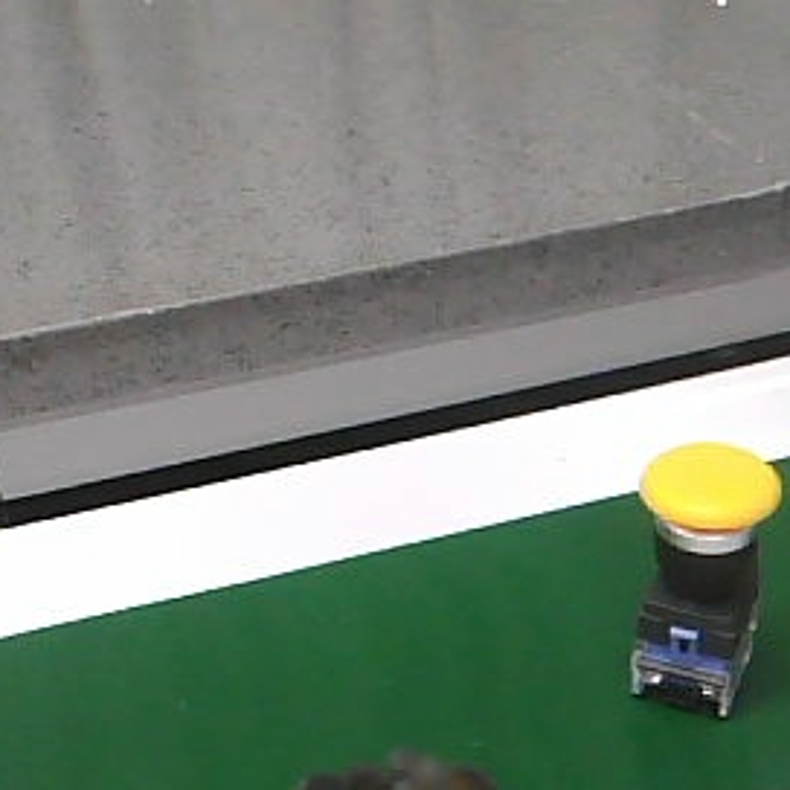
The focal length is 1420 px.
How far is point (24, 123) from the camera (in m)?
0.782
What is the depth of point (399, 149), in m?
0.722
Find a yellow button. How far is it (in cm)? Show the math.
Pixel: (701, 486)
Edge pixels: (643, 486), (779, 486)
Size in the image = 779 − 643 = 136 px
Real size ≈ 3.7 cm
Depth = focal length × real size ÷ size in the image = 1420 × 3.7 ÷ 136 = 38.6 cm
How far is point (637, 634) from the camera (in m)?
0.418
